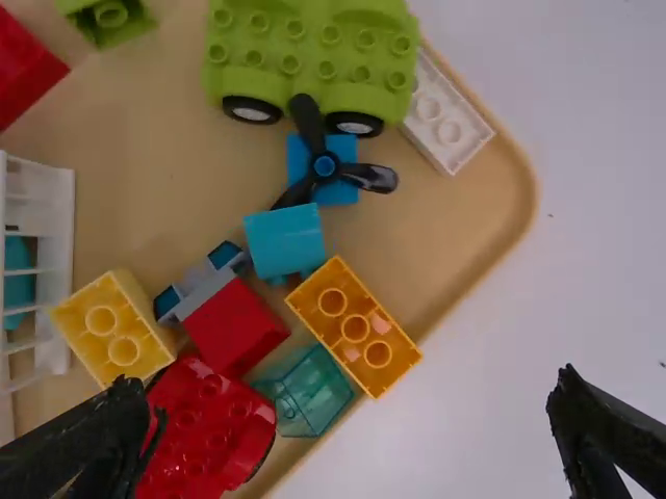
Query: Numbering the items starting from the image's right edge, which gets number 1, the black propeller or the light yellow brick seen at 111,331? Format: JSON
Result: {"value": "the black propeller"}
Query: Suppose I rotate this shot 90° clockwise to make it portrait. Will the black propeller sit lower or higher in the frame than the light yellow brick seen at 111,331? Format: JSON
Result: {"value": "lower"}
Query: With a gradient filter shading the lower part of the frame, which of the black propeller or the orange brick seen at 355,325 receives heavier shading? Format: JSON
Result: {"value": "the orange brick"}
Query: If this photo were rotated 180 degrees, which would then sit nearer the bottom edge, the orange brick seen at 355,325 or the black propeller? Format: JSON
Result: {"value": "the black propeller"}
